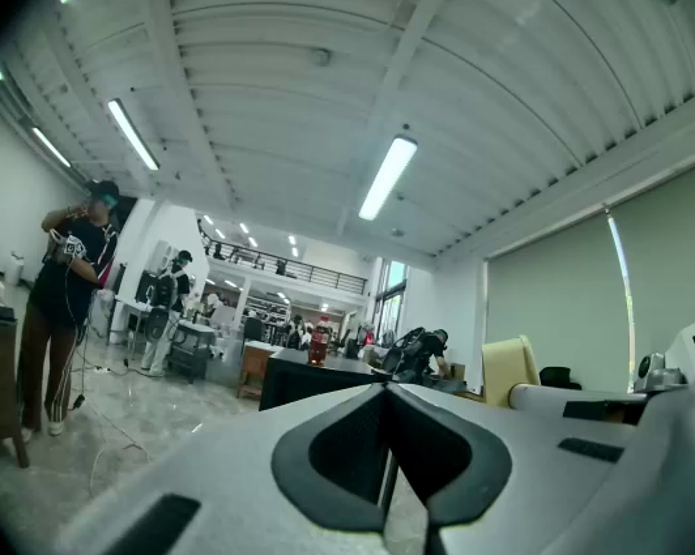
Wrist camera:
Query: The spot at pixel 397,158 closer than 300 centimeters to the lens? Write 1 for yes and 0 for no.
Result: 1
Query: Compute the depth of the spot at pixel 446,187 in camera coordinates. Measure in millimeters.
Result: Approximately 1922 millimeters.
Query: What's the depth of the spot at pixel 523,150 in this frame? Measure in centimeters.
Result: Approximately 115.6 centimeters.
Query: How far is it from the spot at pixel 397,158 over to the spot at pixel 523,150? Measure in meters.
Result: Approximately 1.150 meters.
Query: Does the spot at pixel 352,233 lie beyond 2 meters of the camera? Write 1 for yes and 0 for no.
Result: 1
